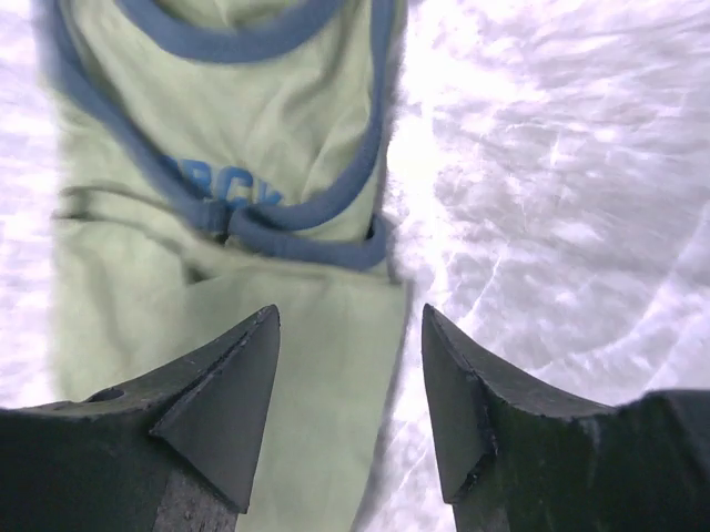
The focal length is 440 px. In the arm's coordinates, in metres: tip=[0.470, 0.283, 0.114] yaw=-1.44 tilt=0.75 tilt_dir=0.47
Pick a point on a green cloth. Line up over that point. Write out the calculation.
Green cloth: pixel (252, 132)
Going straight down, the gripper lands at: (410, 264)
Gap right in the picture ≈ -0.092 m
Gap up in the picture ≈ 0.075 m
Picture right, in the arm's axes = (cos(yaw), sin(yaw)) = (cos(-1.44), sin(-1.44)) = (0.130, -0.991)
Picture up, in the arm's axes = (-sin(yaw), cos(yaw)) = (0.991, 0.130)
Move = gap right · picture right + gap up · picture up = -0.092 · (0.130, -0.991) + 0.075 · (0.991, 0.130) = (0.062, 0.101) m
Goal = tip + move = (0.470, 0.283) + (0.062, 0.101) = (0.532, 0.384) m
Length of the move = √(0.062² + 0.101²) = 0.119 m
Lined up before moving (within 0.02 m)? 0.119 ≥ 0.02, so no
